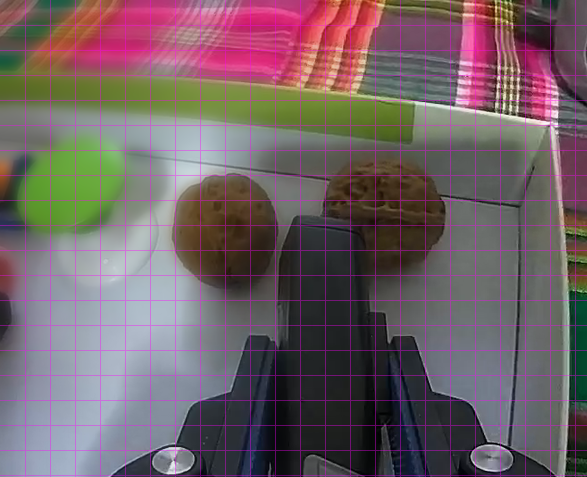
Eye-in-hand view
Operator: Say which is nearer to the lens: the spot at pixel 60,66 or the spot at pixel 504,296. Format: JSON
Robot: {"value": "spot at pixel 504,296"}
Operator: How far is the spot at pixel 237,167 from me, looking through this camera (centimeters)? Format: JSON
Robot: {"value_cm": 17.7}
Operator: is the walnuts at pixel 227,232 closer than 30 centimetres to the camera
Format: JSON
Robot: {"value": true}
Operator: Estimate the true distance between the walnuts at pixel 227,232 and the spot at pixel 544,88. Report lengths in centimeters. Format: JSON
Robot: {"value_cm": 13.4}
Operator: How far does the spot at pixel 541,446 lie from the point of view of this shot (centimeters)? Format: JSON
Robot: {"value_cm": 9.6}
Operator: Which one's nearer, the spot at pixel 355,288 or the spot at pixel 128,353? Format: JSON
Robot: {"value": "spot at pixel 355,288"}
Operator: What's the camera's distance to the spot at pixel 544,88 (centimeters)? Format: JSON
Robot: {"value_cm": 18.9}
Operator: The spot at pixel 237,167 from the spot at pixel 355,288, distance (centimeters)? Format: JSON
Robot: {"value_cm": 7.6}
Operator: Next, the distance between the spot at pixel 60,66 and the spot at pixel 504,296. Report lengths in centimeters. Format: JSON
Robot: {"value_cm": 20.7}
